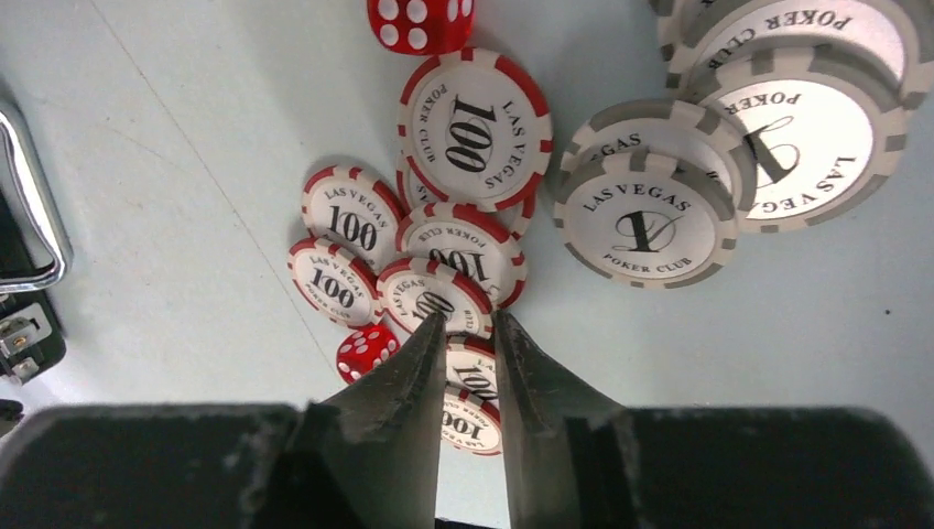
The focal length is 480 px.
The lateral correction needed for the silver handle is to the left.
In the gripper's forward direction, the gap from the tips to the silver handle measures 8 cm.
